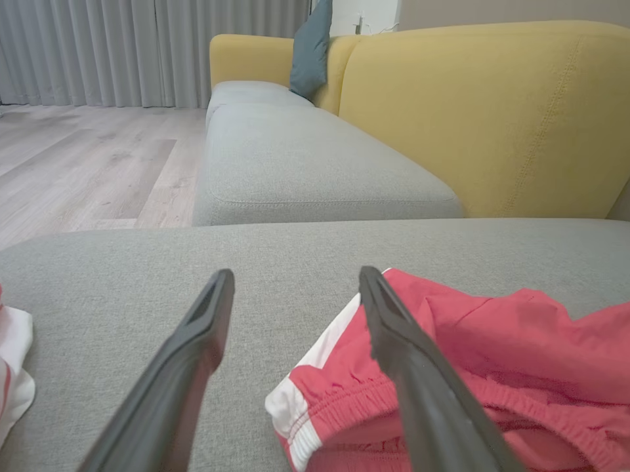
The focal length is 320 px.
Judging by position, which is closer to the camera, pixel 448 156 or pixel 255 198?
pixel 255 198

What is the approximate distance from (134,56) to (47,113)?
98.5 centimetres

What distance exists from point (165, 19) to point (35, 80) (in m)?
1.398

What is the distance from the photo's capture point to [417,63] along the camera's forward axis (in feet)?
3.163

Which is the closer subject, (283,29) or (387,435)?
(387,435)

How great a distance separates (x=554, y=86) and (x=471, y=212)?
274mm

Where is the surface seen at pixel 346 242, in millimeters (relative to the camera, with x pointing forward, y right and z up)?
(389, 37, -8)

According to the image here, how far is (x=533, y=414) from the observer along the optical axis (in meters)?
0.166

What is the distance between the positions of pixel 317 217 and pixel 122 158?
1.652 m

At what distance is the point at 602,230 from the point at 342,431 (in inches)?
22.91

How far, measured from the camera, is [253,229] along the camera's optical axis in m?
0.419

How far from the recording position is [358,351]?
19.1 centimetres

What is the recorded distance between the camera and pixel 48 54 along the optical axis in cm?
283.8

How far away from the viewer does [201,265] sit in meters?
0.321

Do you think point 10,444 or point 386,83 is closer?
point 10,444

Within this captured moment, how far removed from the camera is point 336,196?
0.626m

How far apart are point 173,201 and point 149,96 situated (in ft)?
8.472

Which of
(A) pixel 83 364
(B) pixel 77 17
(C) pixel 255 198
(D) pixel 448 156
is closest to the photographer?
(A) pixel 83 364

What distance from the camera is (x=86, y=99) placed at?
3091 millimetres

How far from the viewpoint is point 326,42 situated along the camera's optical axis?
5.548ft

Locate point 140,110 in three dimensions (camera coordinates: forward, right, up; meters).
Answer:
(3.099, -1.727, 1.251)

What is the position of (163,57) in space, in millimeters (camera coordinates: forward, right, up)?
(3130, -1503, 1785)

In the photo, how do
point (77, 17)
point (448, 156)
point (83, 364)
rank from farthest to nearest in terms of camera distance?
1. point (77, 17)
2. point (448, 156)
3. point (83, 364)
